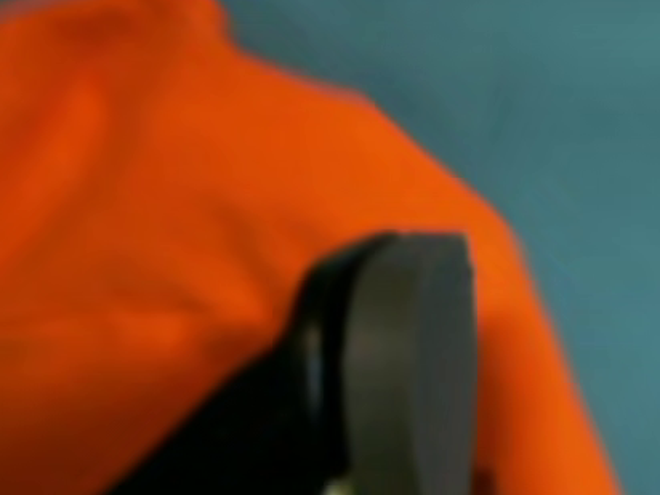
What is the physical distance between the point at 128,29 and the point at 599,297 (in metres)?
0.130

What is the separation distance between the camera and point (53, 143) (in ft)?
0.776

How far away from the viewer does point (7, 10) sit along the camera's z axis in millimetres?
259

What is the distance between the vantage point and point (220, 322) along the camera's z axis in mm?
211

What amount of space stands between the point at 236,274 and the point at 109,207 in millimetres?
35

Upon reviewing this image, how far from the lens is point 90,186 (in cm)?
22.8

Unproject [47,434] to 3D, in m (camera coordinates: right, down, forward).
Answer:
(-0.062, 0.044, 0.223)

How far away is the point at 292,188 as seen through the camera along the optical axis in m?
0.208

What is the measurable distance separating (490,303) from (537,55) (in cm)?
5.6

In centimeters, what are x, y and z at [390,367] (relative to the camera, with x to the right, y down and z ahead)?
(0.6, 1.1, 8.5)

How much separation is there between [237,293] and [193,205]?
0.073 feet

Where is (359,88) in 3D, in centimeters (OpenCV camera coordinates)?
(0.8, -3.6, 21.3)

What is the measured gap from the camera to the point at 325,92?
0.214m

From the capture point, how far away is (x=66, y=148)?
23.4 cm

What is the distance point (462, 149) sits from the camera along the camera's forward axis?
0.653ft

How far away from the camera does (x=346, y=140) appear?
0.680 feet

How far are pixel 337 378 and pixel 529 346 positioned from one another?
0.341 feet

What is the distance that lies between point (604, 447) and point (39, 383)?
13.0 cm
